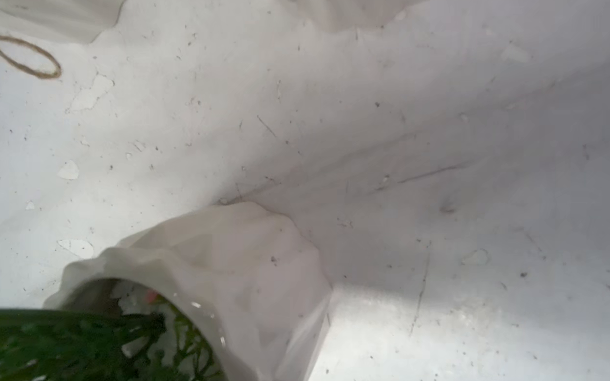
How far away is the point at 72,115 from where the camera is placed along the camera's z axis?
0.188 meters

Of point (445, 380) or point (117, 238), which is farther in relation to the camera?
point (117, 238)

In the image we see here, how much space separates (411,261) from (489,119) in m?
0.061

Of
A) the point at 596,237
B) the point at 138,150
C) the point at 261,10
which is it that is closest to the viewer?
the point at 596,237

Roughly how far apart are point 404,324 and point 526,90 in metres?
0.100

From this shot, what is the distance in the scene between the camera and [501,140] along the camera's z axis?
133 mm

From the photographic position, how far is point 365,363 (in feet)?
0.514

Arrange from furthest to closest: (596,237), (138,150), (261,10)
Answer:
(138,150)
(261,10)
(596,237)

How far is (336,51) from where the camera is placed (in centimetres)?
14.6

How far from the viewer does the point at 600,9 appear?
0.122 m

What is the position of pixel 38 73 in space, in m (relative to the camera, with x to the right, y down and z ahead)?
(-0.159, -0.064, 0.192)

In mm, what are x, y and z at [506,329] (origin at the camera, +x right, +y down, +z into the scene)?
(84, 55, 139)

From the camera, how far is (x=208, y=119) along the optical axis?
0.541 ft

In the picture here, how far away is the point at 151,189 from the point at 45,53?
0.098 metres

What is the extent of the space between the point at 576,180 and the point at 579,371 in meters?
0.072

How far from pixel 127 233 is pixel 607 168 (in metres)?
0.225

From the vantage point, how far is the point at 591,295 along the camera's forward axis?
130mm

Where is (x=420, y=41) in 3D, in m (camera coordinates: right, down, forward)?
(0.044, -0.053, 0.137)

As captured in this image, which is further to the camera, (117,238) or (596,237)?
(117,238)

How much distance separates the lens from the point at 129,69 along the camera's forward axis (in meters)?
0.174

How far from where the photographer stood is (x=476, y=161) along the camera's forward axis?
136 mm

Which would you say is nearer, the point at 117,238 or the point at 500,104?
the point at 500,104

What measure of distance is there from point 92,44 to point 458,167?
19.3 centimetres
